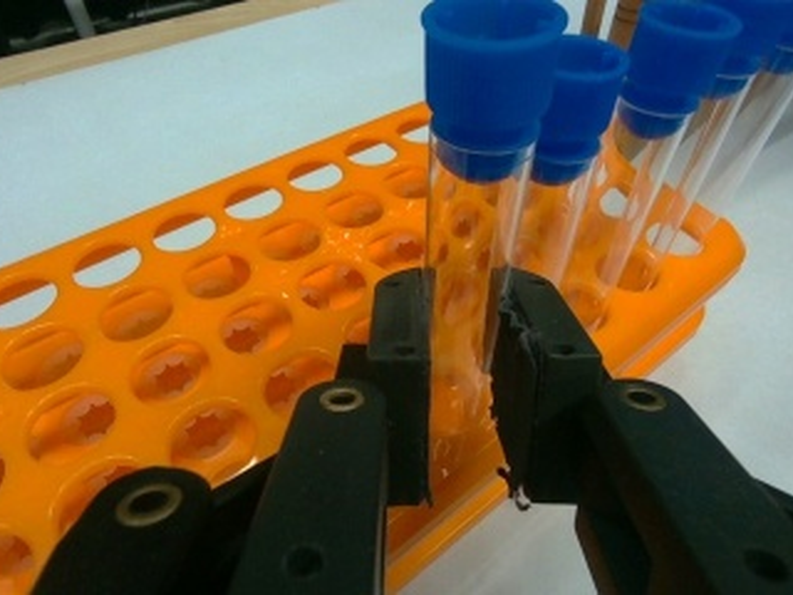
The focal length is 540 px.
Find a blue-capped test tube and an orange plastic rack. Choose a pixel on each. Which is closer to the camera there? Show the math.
Blue-capped test tube: at (593, 60), depth: about 7.8 cm
Orange plastic rack: at (125, 353), depth: about 12.9 cm
Depths: 7.8 < 12.9
Closer to the camera: blue-capped test tube
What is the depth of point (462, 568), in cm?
14.2
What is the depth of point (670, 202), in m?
0.13
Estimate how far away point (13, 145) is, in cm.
27.6
